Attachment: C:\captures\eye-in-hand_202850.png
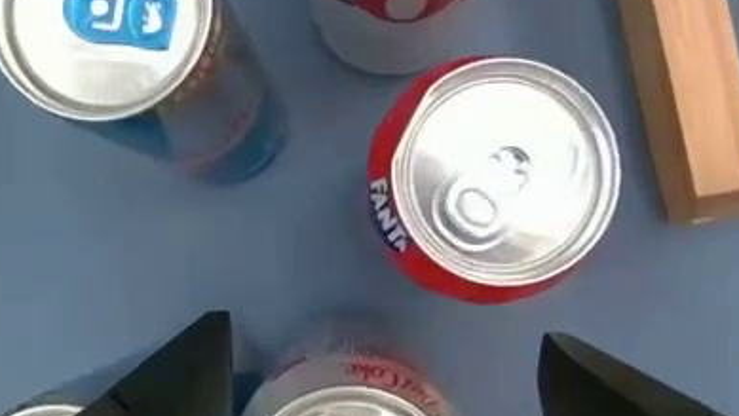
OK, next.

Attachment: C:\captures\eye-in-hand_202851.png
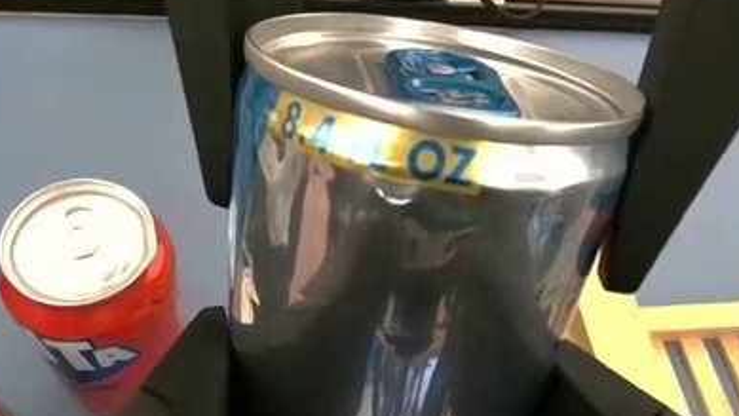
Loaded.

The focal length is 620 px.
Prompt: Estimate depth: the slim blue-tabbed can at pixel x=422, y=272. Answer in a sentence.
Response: It's about 2.9 inches away.

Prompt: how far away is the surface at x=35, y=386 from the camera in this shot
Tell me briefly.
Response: Depth: 11.7 inches.

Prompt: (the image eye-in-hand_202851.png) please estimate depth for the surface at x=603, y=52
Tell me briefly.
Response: Somewhere near 20.8 inches.

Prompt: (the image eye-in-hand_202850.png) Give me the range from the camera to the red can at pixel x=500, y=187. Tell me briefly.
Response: About 5.8 inches.

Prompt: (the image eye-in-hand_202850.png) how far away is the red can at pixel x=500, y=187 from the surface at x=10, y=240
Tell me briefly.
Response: About 8.8 inches, straight-line.

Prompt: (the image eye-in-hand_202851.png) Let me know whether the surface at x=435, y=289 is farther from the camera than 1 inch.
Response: Yes

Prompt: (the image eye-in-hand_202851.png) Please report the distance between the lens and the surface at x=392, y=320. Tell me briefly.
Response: Looks like 2.9 inches.

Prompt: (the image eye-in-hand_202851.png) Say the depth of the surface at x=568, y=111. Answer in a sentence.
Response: I'd estimate 3.3 inches.

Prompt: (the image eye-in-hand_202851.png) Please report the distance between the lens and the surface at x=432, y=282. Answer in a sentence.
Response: Its depth is about 2.9 inches.

